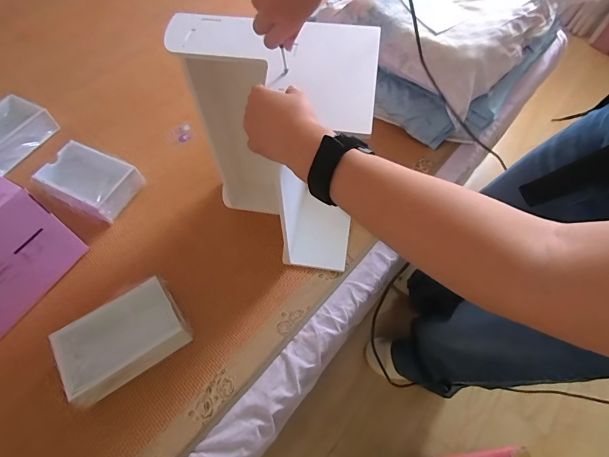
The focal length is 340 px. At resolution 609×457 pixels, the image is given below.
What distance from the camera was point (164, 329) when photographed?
0.56 m

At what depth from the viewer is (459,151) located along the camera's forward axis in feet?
2.67

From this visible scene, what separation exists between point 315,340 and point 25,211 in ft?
1.71

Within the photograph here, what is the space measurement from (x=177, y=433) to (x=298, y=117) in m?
0.51

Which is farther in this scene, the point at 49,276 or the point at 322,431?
the point at 322,431

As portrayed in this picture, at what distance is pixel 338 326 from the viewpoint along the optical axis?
0.61 meters

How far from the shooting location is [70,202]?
2.496 feet

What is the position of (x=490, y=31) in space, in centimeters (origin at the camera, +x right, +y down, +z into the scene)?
(37.5, -39.8, 69.6)

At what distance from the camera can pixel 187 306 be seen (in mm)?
645

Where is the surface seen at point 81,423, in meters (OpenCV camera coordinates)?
(-0.354, 0.310, 0.547)

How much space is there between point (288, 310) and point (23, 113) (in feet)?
2.64

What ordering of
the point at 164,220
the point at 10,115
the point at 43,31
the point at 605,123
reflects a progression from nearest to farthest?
the point at 605,123, the point at 164,220, the point at 10,115, the point at 43,31

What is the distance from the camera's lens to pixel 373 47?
0.46m

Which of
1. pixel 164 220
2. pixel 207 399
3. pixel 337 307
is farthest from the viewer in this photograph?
pixel 164 220

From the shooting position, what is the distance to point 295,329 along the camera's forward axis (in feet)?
2.01

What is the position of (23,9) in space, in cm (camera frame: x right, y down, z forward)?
(-98.6, -76.9, 120.8)

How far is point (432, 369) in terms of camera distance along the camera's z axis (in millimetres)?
765

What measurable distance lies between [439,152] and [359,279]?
0.38 meters

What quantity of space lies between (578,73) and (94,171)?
2.20 m

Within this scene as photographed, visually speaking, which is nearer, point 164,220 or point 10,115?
point 164,220

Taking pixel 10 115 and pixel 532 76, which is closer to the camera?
pixel 10 115

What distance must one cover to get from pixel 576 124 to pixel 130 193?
2.639ft

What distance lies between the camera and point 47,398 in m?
0.56
